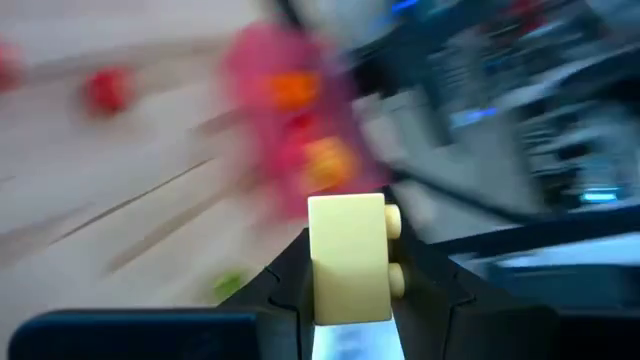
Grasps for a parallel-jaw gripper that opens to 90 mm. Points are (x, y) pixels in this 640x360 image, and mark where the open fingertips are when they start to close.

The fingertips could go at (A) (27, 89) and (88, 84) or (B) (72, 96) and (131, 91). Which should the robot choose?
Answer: B

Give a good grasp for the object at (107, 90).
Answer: [[75, 120], [132, 78]]

